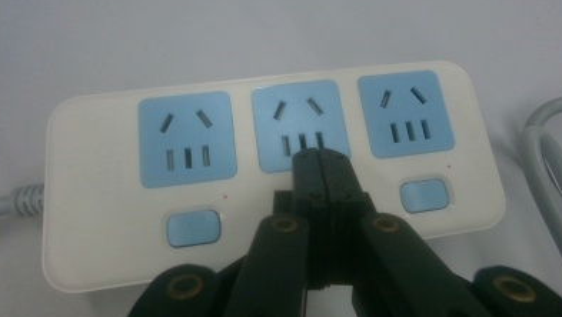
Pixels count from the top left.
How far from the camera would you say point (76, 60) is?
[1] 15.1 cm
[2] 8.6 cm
1
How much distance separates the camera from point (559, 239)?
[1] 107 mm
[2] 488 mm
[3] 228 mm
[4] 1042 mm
1
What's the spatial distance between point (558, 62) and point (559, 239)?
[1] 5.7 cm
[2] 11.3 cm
2
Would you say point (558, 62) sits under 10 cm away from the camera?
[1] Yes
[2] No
2
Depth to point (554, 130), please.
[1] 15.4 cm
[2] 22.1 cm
1
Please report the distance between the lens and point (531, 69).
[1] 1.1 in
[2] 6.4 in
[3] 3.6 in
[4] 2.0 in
2
